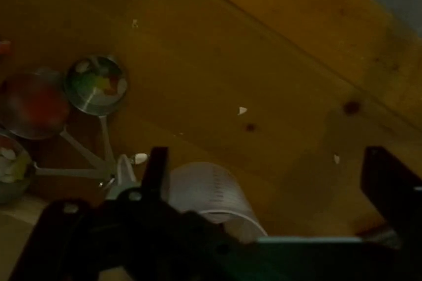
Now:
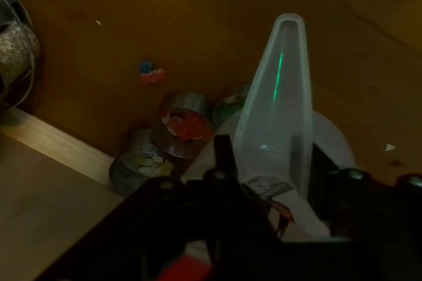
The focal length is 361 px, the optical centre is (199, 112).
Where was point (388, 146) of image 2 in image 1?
[241, 109]
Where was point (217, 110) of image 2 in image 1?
[69, 79]
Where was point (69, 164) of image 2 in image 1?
out of view
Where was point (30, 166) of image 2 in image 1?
out of view
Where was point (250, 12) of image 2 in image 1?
out of view
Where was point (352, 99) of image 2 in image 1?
[201, 62]
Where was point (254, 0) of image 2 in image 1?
out of view
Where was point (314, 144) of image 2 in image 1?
on the gripper
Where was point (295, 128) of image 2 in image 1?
moved
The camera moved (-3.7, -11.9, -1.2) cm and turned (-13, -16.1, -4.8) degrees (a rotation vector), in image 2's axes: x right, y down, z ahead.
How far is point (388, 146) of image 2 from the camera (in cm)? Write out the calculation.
Same point in image 1: (241, 109)
Lens distortion: small
Without the rotation = (241, 109) rotated by (13, 16.1, 4.8) degrees = (357, 30)
Disparity in y = 30 - 146 = -116 px
Pixels from centre = 30 - 112 = -82 px
Depth = (focal length · move down - pixels from centre · move ahead) / disparity = (361 · (-11.9) - (-82) · (-1.2)) / (-116) = (-4295.9 - 98.4) / (-116) = -4394.3 / (-116) = 37.9 cm
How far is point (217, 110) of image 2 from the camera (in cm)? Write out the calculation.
Same point in image 1: (69, 79)
Lens distortion: small
Without the rotation = (69, 79) rotated by (13, 16.1, 4.8) degrees = (179, -9)
Disparity in y = -9 - 110 = -119 px
Pixels from centre = -9 - 112 = -121 px
Depth = (focal length · move down - pixels from centre · move ahead) / disparity = (361 · (-11.9) - (-121) · (-1.2)) / (-119) = (-4295.9 - 145.2) / (-119) = -4441.1 / (-119) = 37.3 cm
